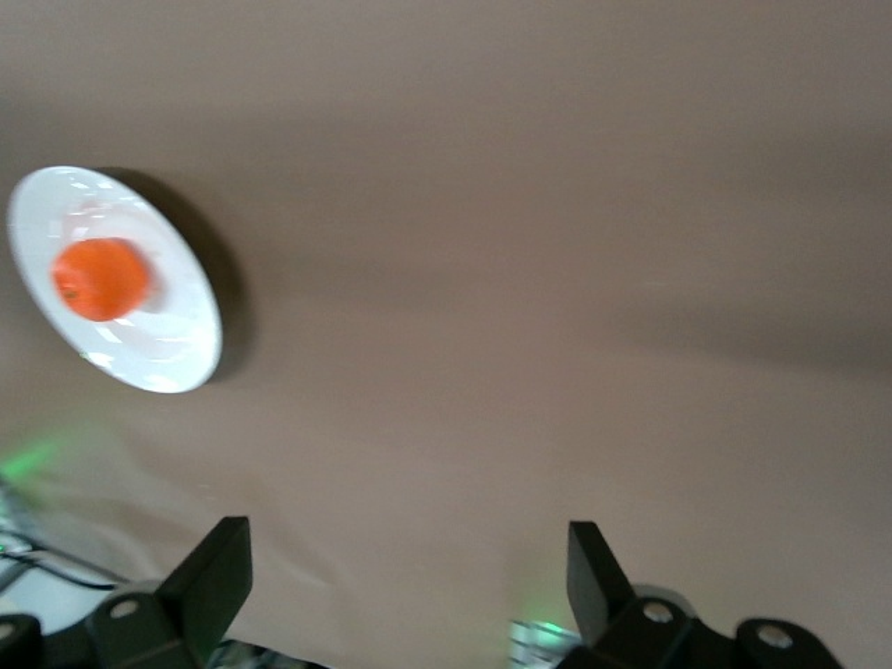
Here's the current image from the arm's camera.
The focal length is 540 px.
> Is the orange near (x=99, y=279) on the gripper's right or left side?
Going by the photo, left.
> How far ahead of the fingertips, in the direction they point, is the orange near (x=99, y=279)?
Around 12.0 inches forward.
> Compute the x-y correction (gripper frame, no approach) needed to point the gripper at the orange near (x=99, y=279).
It's 11.2 inches left and 2.9 inches up.
